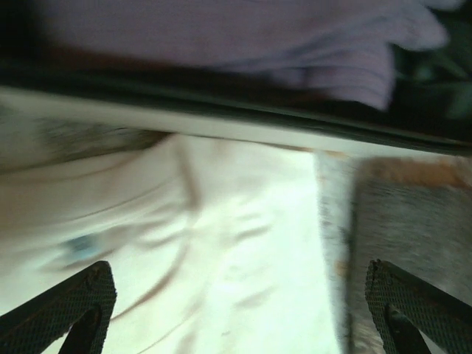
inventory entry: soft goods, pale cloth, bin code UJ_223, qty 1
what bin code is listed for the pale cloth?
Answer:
UJ_223
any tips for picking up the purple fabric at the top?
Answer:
pinch a fold and lift gently
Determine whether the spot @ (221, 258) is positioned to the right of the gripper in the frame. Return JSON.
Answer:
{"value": false}
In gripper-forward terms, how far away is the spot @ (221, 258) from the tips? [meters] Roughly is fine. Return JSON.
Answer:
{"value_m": 0.09}
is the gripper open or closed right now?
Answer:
open, fingers wide apart
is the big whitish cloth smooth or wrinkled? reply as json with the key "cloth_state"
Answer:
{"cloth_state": "wrinkled"}
